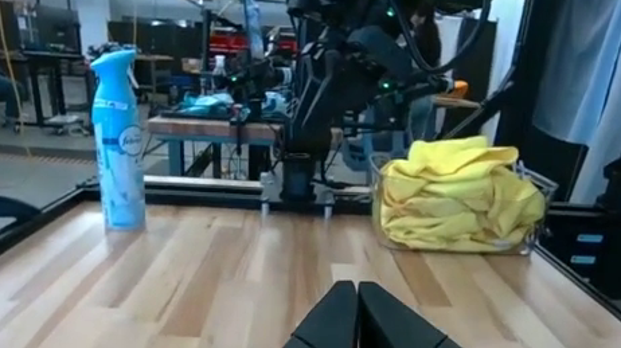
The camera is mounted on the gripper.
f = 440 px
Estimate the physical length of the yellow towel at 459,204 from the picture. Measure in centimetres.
22.6
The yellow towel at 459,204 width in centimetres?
16.0
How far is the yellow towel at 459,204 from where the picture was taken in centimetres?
60.5
